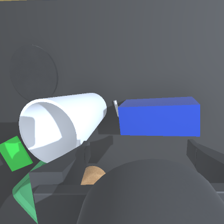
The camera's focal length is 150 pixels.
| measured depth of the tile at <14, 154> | 336 millimeters |
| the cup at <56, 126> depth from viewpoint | 207 millimeters |
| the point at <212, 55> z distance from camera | 171 millimeters |
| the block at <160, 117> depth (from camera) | 169 millimeters |
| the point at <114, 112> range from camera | 238 millimeters |
